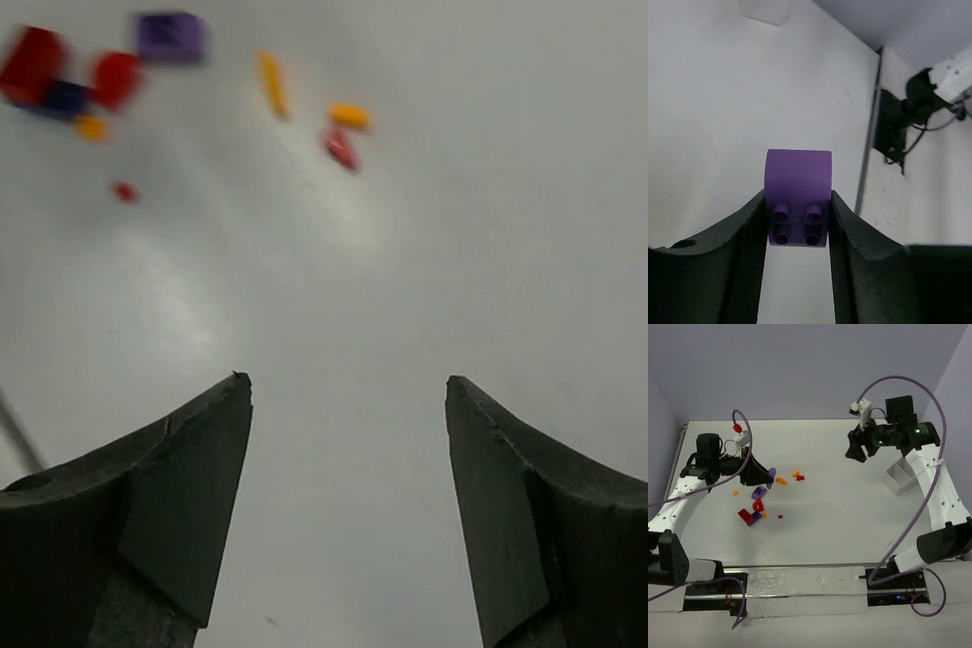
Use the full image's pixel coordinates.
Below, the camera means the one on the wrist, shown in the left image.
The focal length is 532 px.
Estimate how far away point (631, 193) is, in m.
0.434
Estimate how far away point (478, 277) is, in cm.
43.5
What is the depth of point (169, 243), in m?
0.444
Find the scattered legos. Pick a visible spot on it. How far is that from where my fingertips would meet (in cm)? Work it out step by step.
Where the fingertips would meet: at (347, 386), depth ~ 14.9 cm
Scattered legos: at (114, 75), depth ~ 45.0 cm
Forward = object depth - fingertip depth = 45.0 - 14.9 = 30.1 cm
Right of the fingertips ~ -21.1 cm
Down from the fingertips ~ -22.8 cm
Total distance = sqrt(forward**2 + right**2 + down**2) = sqrt(30.1**2 + (-21.1)**2 + (-22.8)**2) = 43.3 cm
